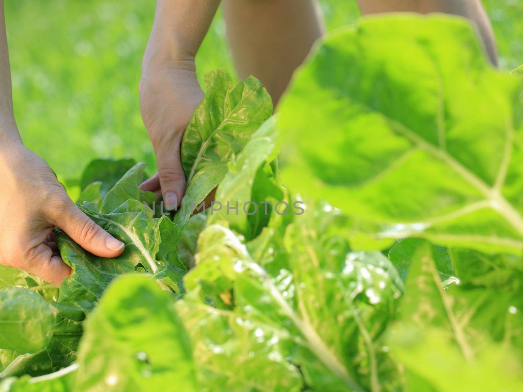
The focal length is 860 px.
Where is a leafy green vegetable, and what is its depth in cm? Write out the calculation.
Pixel: (219, 133)
Opposite edges: (176, 221), (250, 77)
Size in the image = √((250 − 176)² + (221 − 77)²) = 162 px
True size ≈ 18.0 cm
Depth = focal length × true size / size in the image = 860 × 18.0 / 162 = 95.6 cm
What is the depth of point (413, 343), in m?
0.529
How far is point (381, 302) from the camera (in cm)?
63.6
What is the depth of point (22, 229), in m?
0.859
